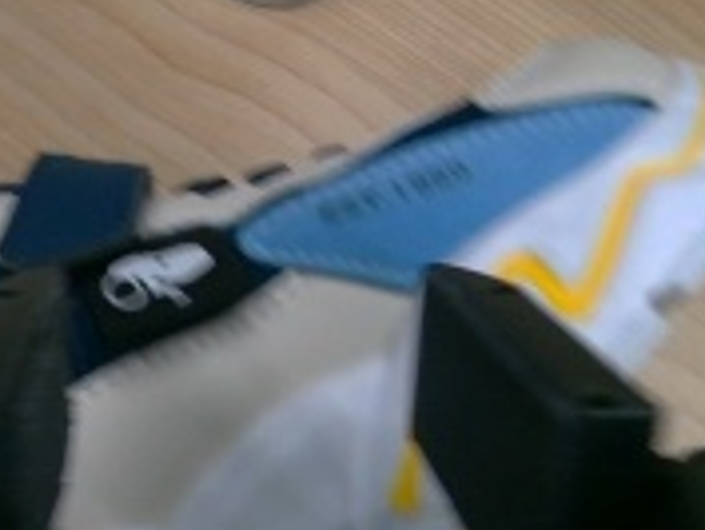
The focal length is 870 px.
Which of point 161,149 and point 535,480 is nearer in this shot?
point 535,480

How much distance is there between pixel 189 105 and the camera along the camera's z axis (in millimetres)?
225

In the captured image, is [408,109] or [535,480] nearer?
[535,480]

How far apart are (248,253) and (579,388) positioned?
0.070 m

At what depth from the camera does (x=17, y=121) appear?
0.691 feet

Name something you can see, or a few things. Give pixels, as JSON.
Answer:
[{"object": "sneaker", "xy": [460, 181]}]

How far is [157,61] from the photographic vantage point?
226mm

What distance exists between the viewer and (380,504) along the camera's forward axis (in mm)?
128

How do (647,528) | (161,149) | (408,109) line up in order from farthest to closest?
(408,109), (161,149), (647,528)

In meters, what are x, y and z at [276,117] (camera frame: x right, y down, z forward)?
(-0.020, -0.039, 0.230)

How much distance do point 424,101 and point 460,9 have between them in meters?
0.032

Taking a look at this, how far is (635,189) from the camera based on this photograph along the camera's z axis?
0.167 metres

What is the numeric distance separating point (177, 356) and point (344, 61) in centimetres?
13.6

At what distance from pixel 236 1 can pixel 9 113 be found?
2.76 inches

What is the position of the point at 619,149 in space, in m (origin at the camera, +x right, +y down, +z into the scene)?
(0.046, -0.021, 0.169)

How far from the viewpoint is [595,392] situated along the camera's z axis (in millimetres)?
77

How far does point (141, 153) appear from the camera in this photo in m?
0.217

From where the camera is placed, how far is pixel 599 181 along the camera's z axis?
0.543ft
